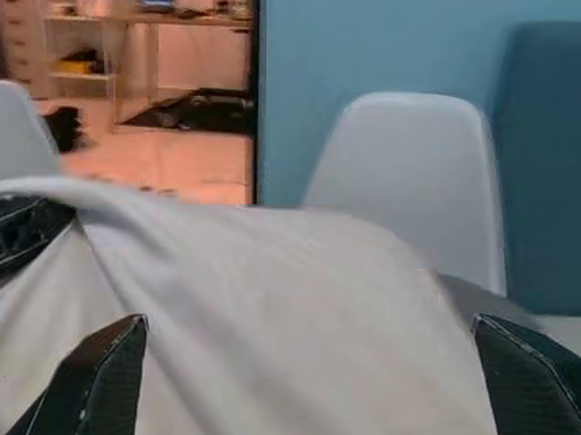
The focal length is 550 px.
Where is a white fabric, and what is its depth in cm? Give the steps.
Position in the image: (377, 177)
Edges: (335, 129), (499, 209)
Size in the image = sqrt((499 - 335)**2 + (209 - 129)**2) = 182 px
True size ~ 29.7 cm
Distance = focal length * true size / size in the image = 550 * 29.7 / 182 = 89.8 cm
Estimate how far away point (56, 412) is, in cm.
7.9
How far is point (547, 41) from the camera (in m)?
0.81
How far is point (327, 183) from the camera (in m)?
0.94
